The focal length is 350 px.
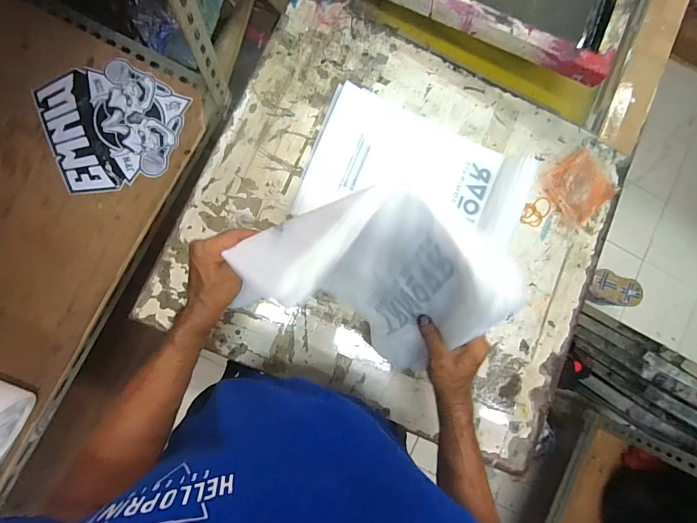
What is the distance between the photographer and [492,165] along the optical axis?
63.6 centimetres

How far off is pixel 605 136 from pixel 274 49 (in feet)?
2.086

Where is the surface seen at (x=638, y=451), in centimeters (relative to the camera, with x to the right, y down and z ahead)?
(75.0, 49.1, 90.5)

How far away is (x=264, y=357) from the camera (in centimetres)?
56.7

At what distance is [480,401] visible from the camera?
604 mm

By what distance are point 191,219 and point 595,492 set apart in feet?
4.135

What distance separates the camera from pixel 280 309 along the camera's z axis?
0.578 meters

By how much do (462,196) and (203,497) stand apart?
56.9 cm

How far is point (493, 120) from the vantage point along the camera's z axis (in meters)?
0.650

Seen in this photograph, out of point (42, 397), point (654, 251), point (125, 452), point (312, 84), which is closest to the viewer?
point (125, 452)

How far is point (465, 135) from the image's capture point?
2.089ft

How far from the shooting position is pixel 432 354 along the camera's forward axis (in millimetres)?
442

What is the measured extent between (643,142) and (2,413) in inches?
86.31

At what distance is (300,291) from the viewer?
0.352 metres

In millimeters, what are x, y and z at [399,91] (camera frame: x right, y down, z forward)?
(91, -307, 634)

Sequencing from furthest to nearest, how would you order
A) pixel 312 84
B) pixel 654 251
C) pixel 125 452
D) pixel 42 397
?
pixel 654 251 → pixel 312 84 → pixel 42 397 → pixel 125 452

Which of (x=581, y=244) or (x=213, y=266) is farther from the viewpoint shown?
(x=581, y=244)

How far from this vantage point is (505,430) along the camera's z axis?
597 mm

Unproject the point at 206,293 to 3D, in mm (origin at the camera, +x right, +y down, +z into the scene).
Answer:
(-166, 37, 408)

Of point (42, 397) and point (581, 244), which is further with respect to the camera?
point (581, 244)

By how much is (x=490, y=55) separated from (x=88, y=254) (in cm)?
79.7

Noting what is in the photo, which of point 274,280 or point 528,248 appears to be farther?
point 528,248

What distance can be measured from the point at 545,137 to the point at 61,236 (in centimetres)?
82.9
